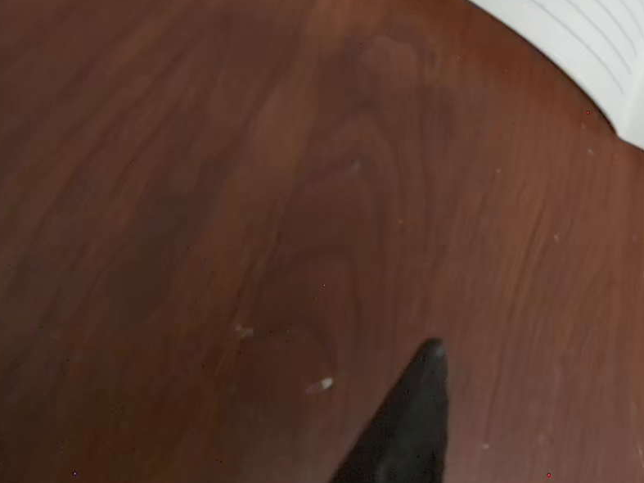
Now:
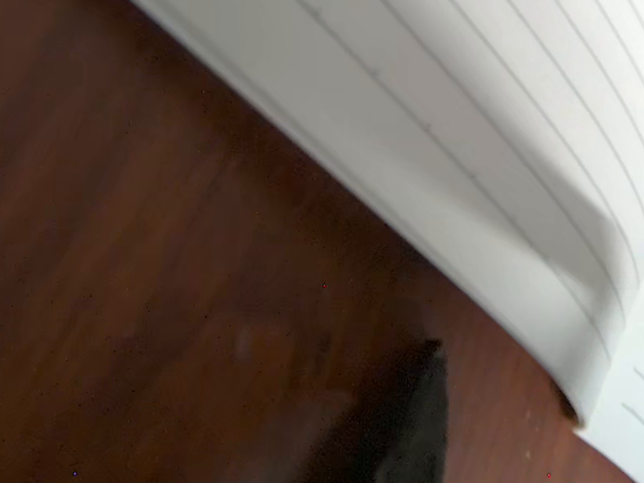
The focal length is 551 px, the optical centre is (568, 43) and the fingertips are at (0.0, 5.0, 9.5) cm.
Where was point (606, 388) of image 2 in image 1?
[639, 110]
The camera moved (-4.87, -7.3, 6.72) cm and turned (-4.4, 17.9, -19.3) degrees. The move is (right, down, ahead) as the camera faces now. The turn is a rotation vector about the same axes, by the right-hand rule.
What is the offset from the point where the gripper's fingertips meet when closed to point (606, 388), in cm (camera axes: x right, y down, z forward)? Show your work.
Same point in image 1: (639, 110)
Lens distortion: small
Corrected for the turn = (639, 110) rotated by (4.4, -17.9, 19.3) degrees = (449, 59)
Disparity in y = 59 - 388 = -329 px
Pixels from centre = 59 - 43 = 16 px
Depth = (focal length * move down - pixels from centre * move ahead) / disparity = (551 * (-7.3) - 16 * 6.72) / (-329) = (-4022.3 - 107.52) / (-329) = -4129.82 / (-329) = 12.6 cm
Right of the camera ≈ 0.9 cm
Down from the camera ≈ 7.4 cm
From the fingertips = (right, down, depth) - fingertips = (0.9, 7.4, 12.6) - (0.0, 5.0, 9.5) = (0.9, 2.4, 3.1) cm
Between the fingers? no
